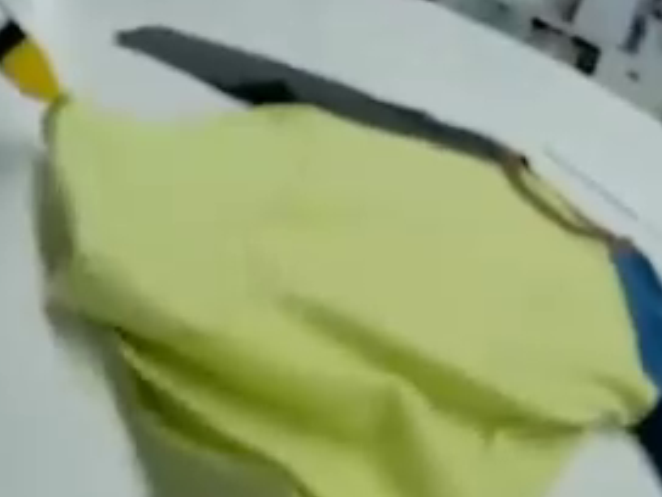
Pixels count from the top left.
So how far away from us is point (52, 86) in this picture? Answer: Approx. 293 mm
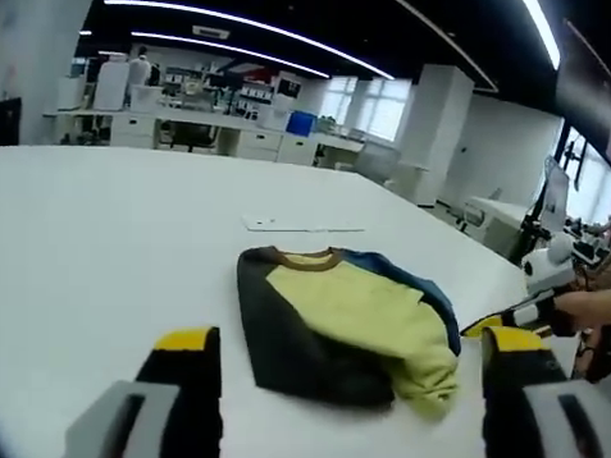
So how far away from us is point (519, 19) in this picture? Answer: Approx. 1569 mm
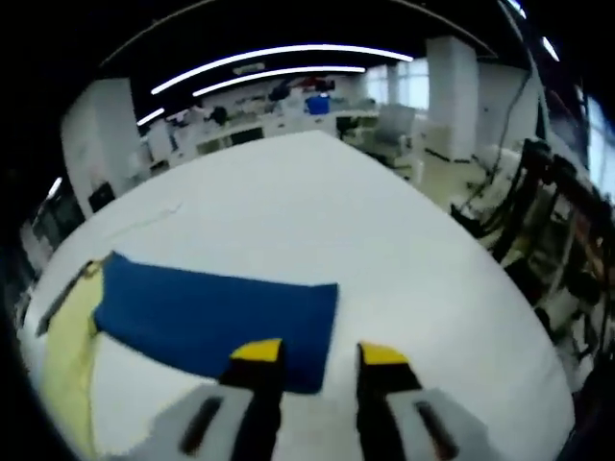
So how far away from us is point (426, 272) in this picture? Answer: Approx. 168 mm
